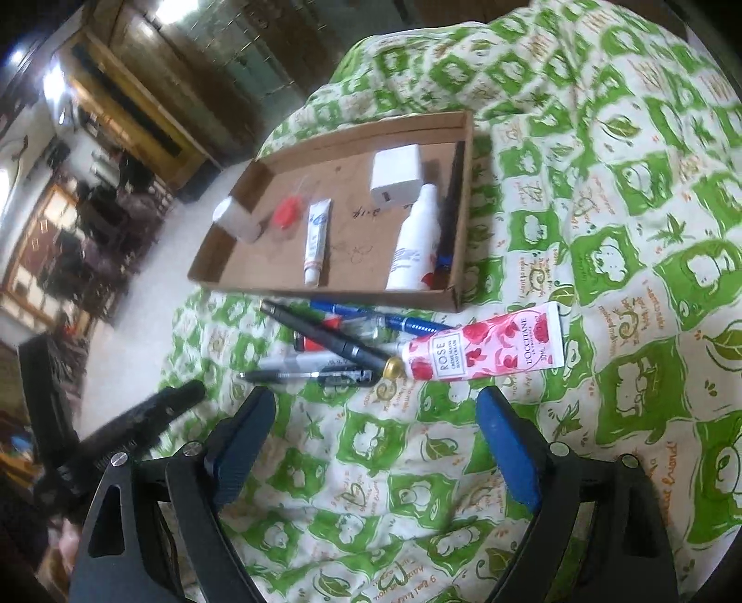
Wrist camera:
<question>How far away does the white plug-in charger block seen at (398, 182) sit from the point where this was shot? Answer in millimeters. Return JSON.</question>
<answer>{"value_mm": 211}</answer>
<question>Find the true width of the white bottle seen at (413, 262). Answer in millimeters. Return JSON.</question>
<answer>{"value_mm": 27}</answer>
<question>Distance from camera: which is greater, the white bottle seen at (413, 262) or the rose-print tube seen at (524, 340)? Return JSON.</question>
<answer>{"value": "white bottle"}</answer>
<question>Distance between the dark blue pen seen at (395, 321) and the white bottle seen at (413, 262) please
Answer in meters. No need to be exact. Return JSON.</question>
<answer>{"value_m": 0.04}</answer>
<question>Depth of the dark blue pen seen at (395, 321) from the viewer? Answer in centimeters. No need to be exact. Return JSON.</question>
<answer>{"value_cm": 19}</answer>
